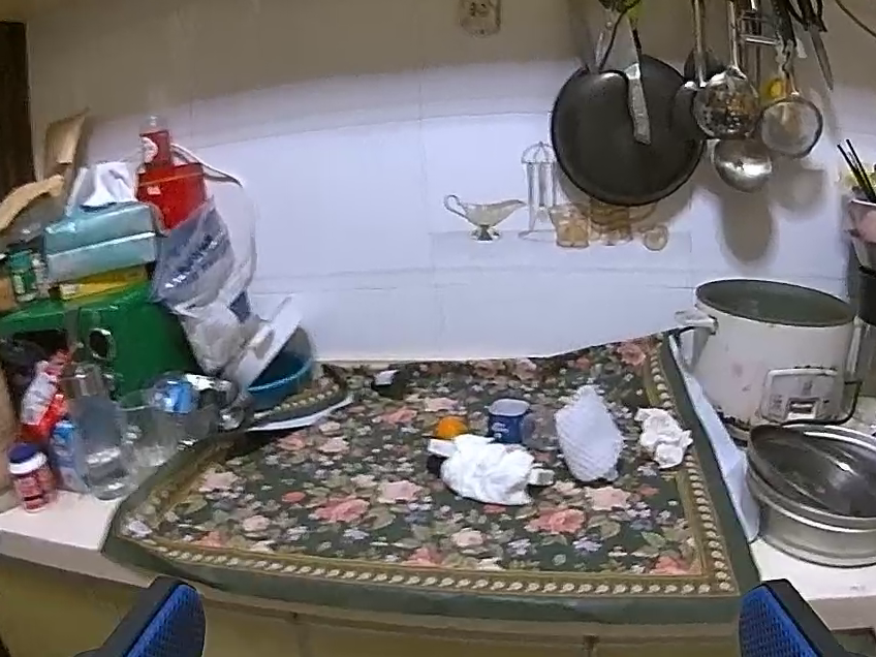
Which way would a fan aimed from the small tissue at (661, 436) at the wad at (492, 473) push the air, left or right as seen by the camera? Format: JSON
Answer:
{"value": "left"}
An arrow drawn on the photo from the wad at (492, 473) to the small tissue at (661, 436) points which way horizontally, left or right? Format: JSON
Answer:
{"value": "right"}
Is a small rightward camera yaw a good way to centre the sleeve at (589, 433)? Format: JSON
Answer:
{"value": "yes"}
